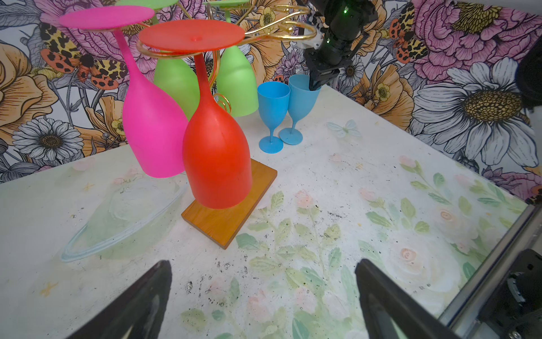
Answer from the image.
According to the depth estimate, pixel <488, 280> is 34.2 cm from the camera.
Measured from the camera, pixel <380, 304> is 8.1 cm away.
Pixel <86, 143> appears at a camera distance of 55.1 cm.
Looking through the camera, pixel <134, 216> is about 42.5 cm away.
